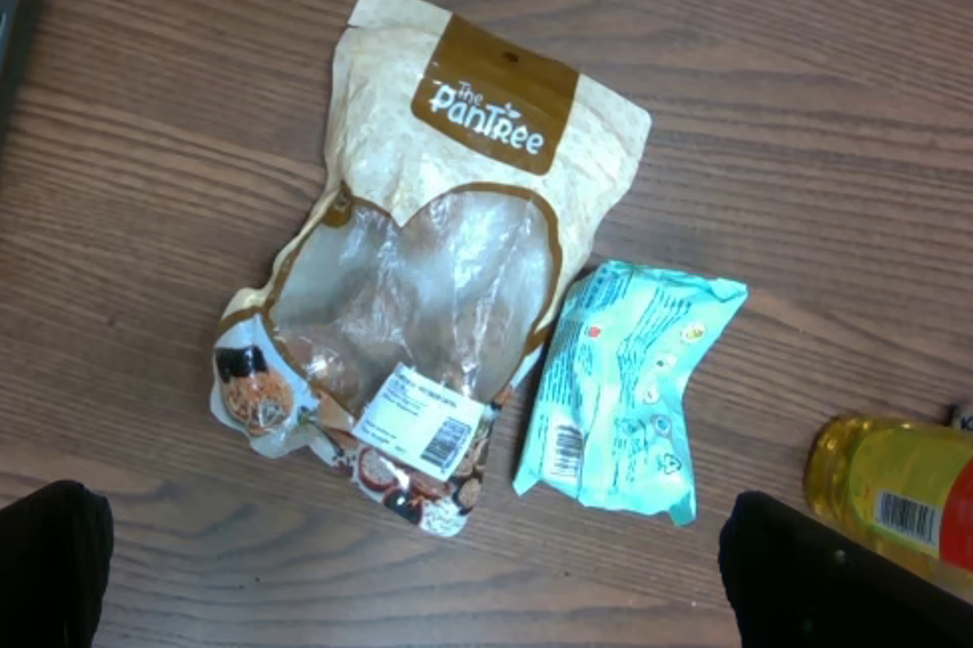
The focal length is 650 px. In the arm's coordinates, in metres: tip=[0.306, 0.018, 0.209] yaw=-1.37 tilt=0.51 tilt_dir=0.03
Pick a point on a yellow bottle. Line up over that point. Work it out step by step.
Yellow bottle: pixel (926, 509)
Spot straight below the gripper: (366, 387)
Gap right in the image ≈ 0.231 m
Gap up in the image ≈ -0.048 m
Image right, in the arm's axes = (cos(yaw), sin(yaw)) = (cos(-1.37), sin(-1.37)) = (0.199, -0.980)
Image up, in the arm's axes = (-sin(yaw), cos(yaw)) = (0.980, 0.199)
Move = gap right · image right + gap up · image up = 0.231 · (0.199, -0.980) + (-0.048) · (0.980, 0.199) = (-0.001, -0.236) m
Goal = tip + move = (0.306, 0.018) + (-0.001, -0.236) = (0.305, -0.218) m
Distance to move = √((-0.001)² + (-0.236)²) = 0.236 m
Lined up before the move (within 0.02 m)? 0.236 ≥ 0.02, so no
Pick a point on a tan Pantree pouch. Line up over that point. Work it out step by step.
Tan Pantree pouch: pixel (439, 272)
Spot straight below the gripper: (366, 387)
Gap right in the image ≈ 0.031 m
Gap up in the image ≈ 0.050 m
Image right, in the arm's axes = (cos(yaw), sin(yaw)) = (cos(-1.37), sin(-1.37)) = (0.199, -0.980)
Image up, in the arm's axes = (-sin(yaw), cos(yaw)) = (0.980, 0.199)
Move = gap right · image right + gap up · image up = 0.031 · (0.199, -0.980) + 0.050 · (0.980, 0.199) = (0.055, -0.020) m
Goal = tip + move = (0.306, 0.018) + (0.055, -0.020) = (0.361, -0.002) m
Distance to move = √(0.055² + (-0.020)²) = 0.059 m
Lined up before the move (within 0.02 m)? 0.059 ≥ 0.02, so no
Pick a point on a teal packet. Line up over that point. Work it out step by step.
Teal packet: pixel (629, 389)
Spot straight below the gripper: (366, 387)
Gap right in the image ≈ 0.119 m
Gap up in the image ≈ -0.002 m
Image right, in the arm's axes = (cos(yaw), sin(yaw)) = (cos(-1.37), sin(-1.37)) = (0.199, -0.980)
Image up, in the arm's axes = (-sin(yaw), cos(yaw)) = (0.980, 0.199)
Move = gap right · image right + gap up · image up = 0.119 · (0.199, -0.980) + (-0.002) · (0.980, 0.199) = (0.022, -0.117) m
Goal = tip + move = (0.306, 0.018) + (0.022, -0.117) = (0.328, -0.099) m
Distance to move = √(0.022² + (-0.117)²) = 0.119 m
Lined up before the move (within 0.02 m)? 0.119 ≥ 0.02, so no
